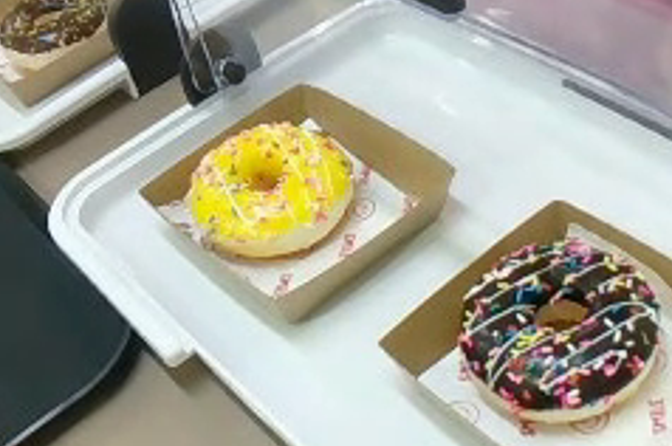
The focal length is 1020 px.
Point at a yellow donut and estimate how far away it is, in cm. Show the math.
Position in the image: (275, 187)
Opposite edges: (198, 228), (342, 156)
Size in the image = √((342 - 198)² + (228 - 156)²) = 161 px
Physical size ≈ 8.9 cm
Depth = focal length · physical size / size in the image = 1020 · 8.9 / 161 = 56.4 cm
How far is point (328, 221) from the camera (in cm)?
54.8
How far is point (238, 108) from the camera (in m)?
0.65
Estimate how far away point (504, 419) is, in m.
0.45
